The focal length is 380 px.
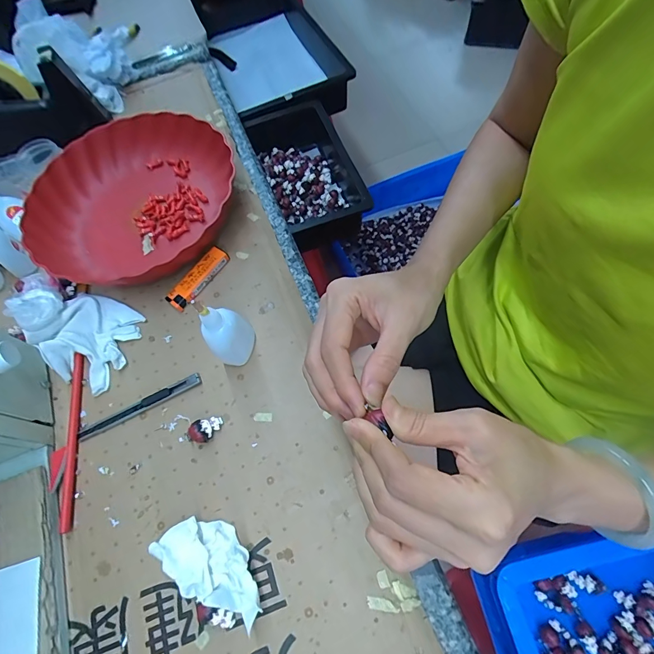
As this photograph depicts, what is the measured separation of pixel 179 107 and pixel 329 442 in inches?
24.84

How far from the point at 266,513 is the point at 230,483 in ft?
0.14

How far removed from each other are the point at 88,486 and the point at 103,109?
54.3cm

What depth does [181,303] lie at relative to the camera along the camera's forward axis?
1.335ft

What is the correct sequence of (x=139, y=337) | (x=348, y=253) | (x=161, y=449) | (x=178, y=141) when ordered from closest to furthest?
(x=161, y=449) → (x=139, y=337) → (x=178, y=141) → (x=348, y=253)

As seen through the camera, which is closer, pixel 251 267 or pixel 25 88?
pixel 251 267

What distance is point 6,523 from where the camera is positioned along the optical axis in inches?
12.78

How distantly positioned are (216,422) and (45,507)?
0.16 metres

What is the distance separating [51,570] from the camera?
1.010ft

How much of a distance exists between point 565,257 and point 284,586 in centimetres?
32.0

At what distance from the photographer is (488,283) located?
41.3cm

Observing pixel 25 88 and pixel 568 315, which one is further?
pixel 25 88

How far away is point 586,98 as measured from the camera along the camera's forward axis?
0.21 meters

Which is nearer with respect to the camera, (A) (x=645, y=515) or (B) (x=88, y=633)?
(A) (x=645, y=515)

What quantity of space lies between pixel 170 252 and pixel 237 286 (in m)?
0.10

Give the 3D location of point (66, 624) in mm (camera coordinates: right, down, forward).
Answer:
(-202, 231, 295)

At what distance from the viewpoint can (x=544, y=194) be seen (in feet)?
0.85

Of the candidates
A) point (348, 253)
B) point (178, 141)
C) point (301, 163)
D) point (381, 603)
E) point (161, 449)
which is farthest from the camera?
point (348, 253)

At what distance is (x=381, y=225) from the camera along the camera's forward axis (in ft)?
4.30

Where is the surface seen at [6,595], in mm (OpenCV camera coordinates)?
(-252, 211, 300)

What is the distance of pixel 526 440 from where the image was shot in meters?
0.20

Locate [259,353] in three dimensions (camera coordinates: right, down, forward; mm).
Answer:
(-67, 26, 377)

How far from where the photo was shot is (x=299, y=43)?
1088 millimetres
